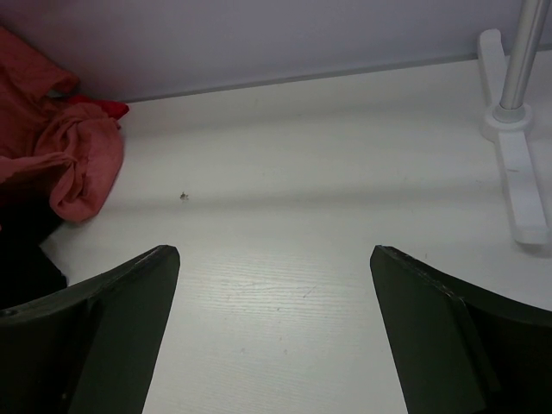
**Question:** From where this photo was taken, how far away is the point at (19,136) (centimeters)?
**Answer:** 68cm

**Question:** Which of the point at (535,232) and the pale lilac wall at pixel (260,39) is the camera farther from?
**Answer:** The pale lilac wall at pixel (260,39)

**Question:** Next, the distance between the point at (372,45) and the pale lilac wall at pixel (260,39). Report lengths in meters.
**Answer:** 0.20m

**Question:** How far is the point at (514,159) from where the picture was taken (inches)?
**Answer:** 16in

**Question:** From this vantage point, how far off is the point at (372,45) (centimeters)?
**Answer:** 59cm

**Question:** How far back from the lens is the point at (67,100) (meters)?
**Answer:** 0.78m

